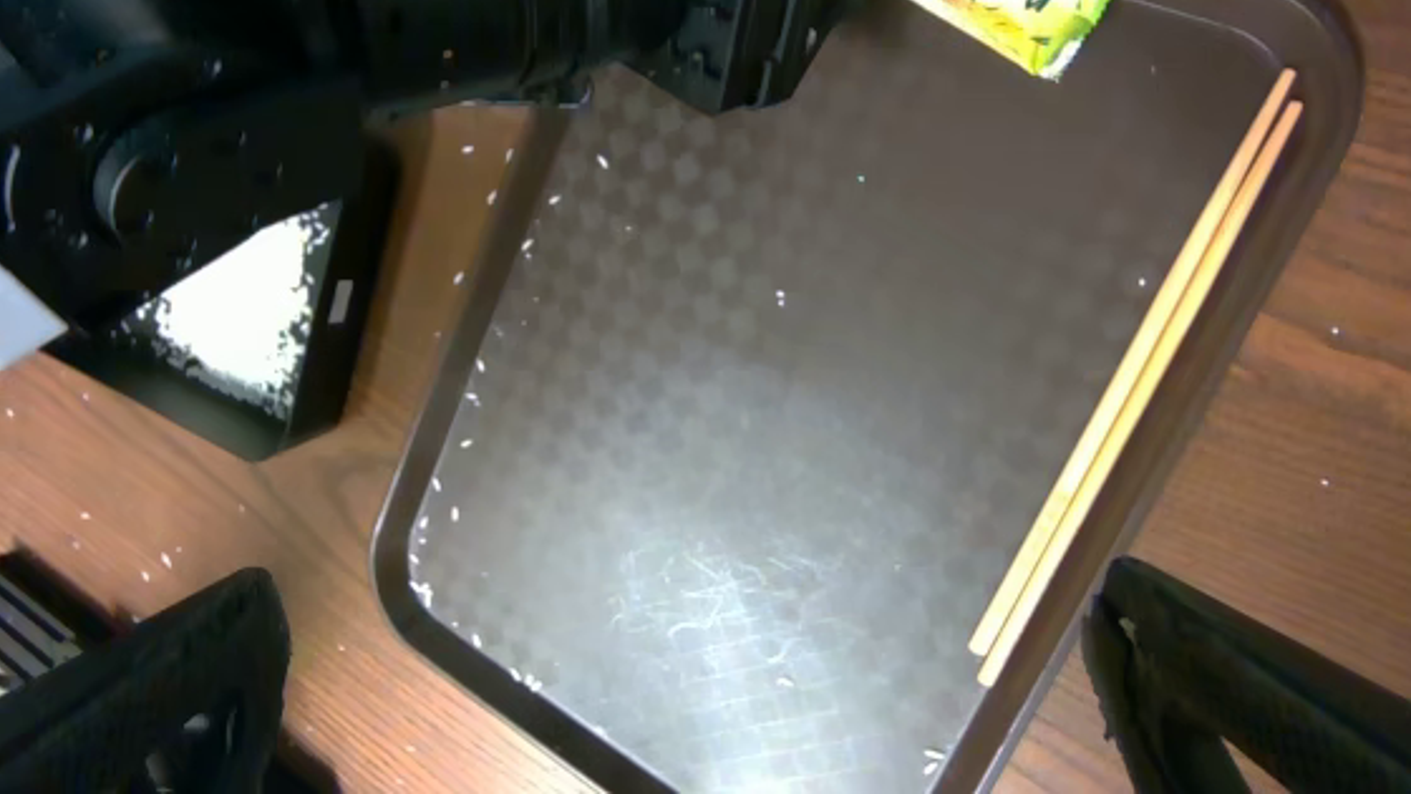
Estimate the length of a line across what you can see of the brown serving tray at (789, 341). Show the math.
Actual size ~ 30.7 cm
Edges: (523, 153), (1153, 498)
Apparent size = sqrt((1153 - 523)**2 + (498 - 153)**2) = 718 px
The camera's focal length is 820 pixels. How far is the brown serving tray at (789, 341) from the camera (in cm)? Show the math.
Distance = focal length * actual size / apparent size = 820 * 30.7 / 718 = 35.1 cm
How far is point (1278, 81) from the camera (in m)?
0.284
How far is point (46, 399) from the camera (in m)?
0.541
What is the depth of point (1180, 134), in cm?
29.8
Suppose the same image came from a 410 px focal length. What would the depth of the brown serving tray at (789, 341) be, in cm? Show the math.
Distance = focal length * actual size / apparent size = 410 * 30.7 / 718 = 17.5 cm
